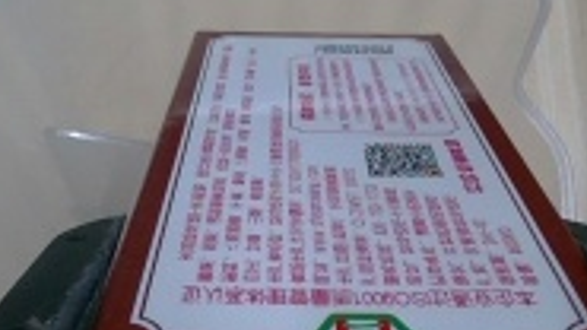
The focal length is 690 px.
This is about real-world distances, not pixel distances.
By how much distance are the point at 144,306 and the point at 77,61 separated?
0.116 meters

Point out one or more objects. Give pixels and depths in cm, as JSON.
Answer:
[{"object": "dark red box", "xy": [350, 258], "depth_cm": 8.4}]

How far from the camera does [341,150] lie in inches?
4.29

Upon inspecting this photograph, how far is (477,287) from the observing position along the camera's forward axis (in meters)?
0.080

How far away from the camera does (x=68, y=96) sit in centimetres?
17.9

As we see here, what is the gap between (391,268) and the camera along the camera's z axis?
0.272 feet

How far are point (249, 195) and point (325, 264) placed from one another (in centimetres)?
1.8

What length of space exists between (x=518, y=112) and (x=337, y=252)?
4.67 inches

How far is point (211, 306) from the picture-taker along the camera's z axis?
76 millimetres

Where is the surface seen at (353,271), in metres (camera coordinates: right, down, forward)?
(0.007, 0.013, 0.082)

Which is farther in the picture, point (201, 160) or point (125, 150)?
point (125, 150)

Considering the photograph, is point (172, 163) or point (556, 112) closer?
point (172, 163)

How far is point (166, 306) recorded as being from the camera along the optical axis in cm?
7.6

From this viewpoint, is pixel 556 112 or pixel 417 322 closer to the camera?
pixel 417 322

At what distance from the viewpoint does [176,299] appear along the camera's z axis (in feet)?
0.253

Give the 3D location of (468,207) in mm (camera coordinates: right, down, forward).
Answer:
(24, 6, 95)

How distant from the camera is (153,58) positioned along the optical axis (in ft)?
0.615
